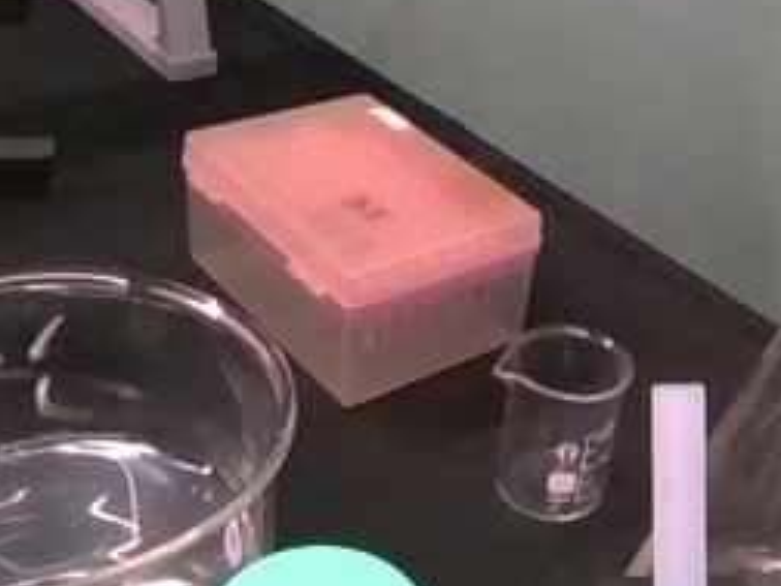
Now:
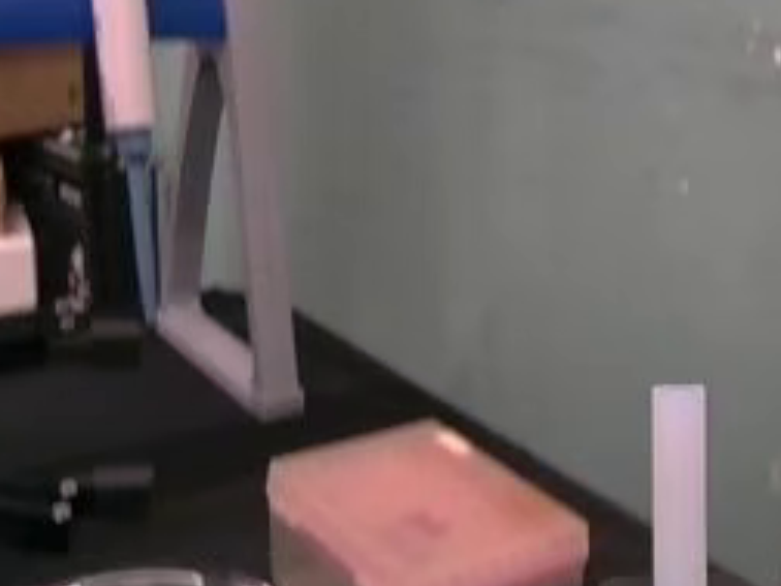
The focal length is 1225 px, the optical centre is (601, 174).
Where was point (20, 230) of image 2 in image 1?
out of view
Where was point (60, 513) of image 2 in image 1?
out of view
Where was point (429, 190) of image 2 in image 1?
out of view
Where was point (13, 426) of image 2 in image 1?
out of view
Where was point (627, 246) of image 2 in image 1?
out of view
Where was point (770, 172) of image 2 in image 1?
out of view
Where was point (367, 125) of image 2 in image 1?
out of view
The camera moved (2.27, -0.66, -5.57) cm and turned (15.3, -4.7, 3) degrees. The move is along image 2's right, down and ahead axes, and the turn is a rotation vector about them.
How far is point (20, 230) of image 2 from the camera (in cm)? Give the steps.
In image 1: out of view, so can't triangulate
Depth ≈ 177.6 cm
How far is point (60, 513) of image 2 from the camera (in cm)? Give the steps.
In image 1: out of view, so can't triangulate
Depth ≈ 38.7 cm
